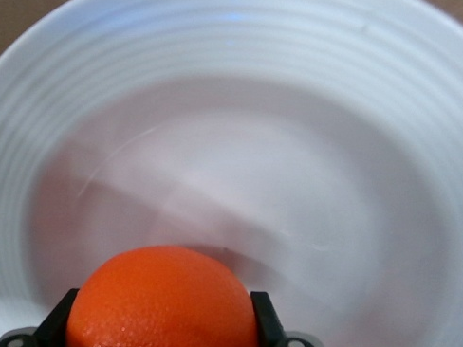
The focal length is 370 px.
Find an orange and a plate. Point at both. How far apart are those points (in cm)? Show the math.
Orange: at (162, 326), depth ≈ 11.2 cm
Plate: at (278, 116), depth ≈ 13.1 cm
Difference across the image ≈ 7.8 cm
Depth difference = 13.1 - 11.2 = 1.9 cm
Distance = sqrt(difference across the image^2 + depth difference^2) = sqrt(7.8^2 + 1.9^2) = 8.0 cm
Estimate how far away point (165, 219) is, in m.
0.156
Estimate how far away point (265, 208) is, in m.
0.145
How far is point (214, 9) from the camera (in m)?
0.116
